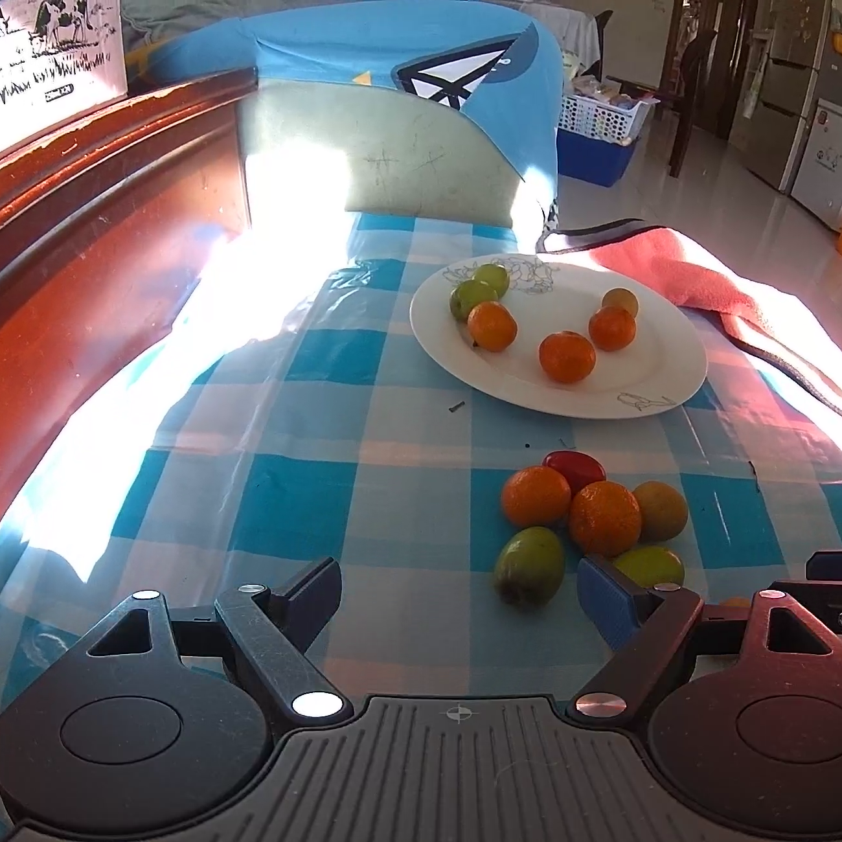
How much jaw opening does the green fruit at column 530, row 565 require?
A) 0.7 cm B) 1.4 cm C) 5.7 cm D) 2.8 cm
D)
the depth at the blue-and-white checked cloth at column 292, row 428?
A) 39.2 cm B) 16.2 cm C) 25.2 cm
C)
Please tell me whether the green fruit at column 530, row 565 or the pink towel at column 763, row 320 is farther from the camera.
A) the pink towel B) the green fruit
A)
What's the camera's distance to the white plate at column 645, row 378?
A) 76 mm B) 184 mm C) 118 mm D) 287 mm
D)
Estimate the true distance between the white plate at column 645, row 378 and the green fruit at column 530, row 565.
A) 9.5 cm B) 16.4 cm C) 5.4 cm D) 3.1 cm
B)
